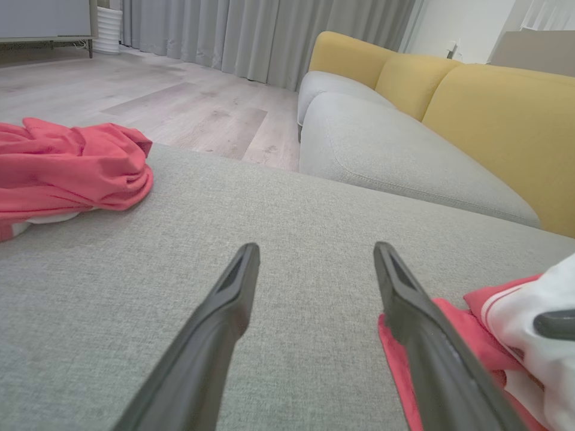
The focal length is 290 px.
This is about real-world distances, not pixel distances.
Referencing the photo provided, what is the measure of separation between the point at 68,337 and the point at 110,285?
0.121 feet

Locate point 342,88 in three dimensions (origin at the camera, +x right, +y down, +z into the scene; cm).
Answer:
(31.9, -73.5, 170.0)

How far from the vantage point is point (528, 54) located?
1.274 metres

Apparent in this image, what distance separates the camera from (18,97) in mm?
1441

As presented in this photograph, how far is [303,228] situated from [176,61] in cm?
367.2

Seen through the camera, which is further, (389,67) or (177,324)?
(389,67)

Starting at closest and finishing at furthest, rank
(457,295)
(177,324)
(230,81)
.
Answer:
(177,324), (457,295), (230,81)

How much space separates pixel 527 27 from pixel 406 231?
6.195ft

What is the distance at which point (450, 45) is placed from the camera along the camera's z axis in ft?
6.778

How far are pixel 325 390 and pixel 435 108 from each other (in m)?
1.613

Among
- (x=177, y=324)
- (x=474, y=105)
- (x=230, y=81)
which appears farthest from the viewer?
(x=230, y=81)

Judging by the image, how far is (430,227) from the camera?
1.114 ft

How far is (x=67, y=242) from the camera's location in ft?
0.693

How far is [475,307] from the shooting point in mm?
197

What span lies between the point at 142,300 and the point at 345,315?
12.9 centimetres

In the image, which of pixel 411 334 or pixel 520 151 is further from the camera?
pixel 520 151

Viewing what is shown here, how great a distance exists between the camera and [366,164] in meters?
0.633

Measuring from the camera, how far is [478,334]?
0.588 ft

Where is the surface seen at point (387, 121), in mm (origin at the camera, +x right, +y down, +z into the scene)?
(360, -340, 1040)

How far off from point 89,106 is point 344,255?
1.739 meters

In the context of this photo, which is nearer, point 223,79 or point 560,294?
point 560,294

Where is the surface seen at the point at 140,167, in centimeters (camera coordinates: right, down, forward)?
(-12.8, -4.2, 27.1)

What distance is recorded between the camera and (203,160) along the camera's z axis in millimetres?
390
